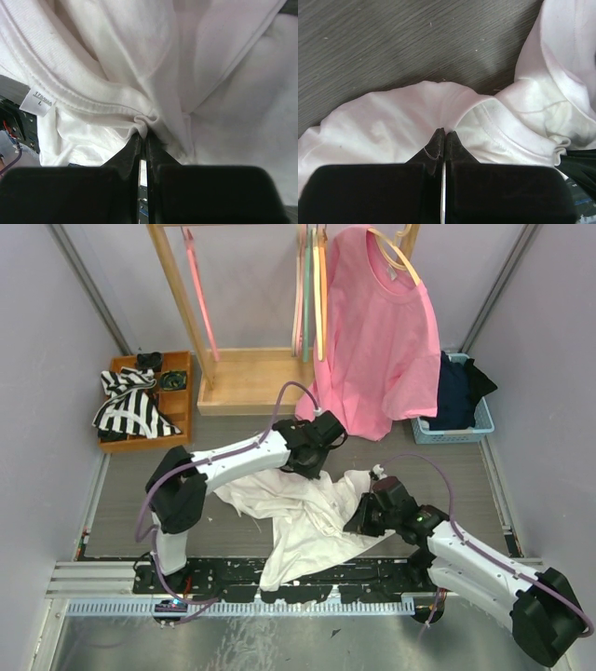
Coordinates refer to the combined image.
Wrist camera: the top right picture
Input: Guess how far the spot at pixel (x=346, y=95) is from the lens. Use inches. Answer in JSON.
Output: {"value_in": 8.0}
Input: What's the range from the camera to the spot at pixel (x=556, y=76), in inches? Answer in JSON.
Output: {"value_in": 6.0}
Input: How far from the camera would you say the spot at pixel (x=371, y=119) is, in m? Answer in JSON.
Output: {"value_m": 0.198}
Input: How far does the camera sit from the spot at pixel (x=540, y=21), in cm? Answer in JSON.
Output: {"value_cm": 15.7}
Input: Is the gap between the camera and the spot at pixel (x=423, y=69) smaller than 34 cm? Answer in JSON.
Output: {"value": true}
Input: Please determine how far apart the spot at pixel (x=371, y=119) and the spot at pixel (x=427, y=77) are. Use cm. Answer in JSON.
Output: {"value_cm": 7.8}
